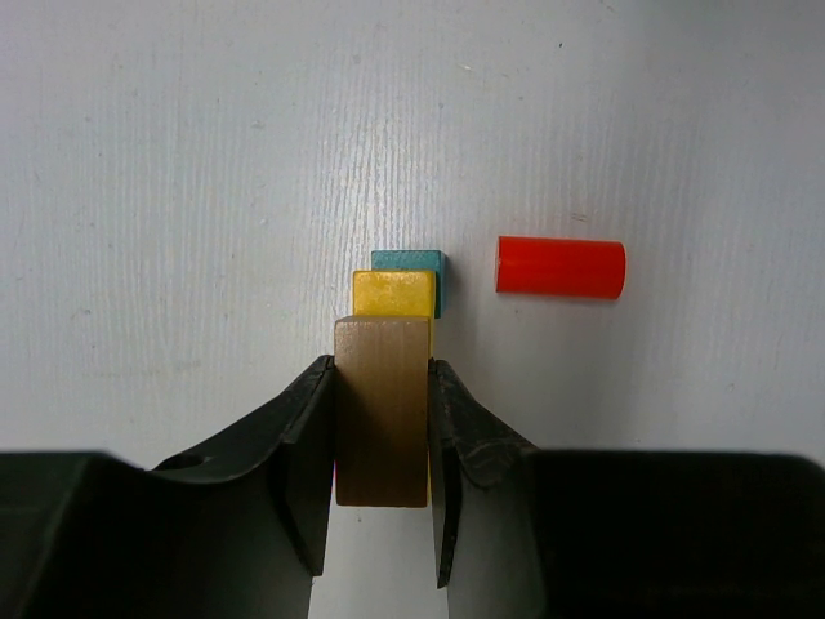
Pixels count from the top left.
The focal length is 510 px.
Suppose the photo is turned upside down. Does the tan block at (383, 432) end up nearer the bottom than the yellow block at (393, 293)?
No

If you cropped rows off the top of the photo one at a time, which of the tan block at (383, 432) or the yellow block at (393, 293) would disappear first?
The yellow block

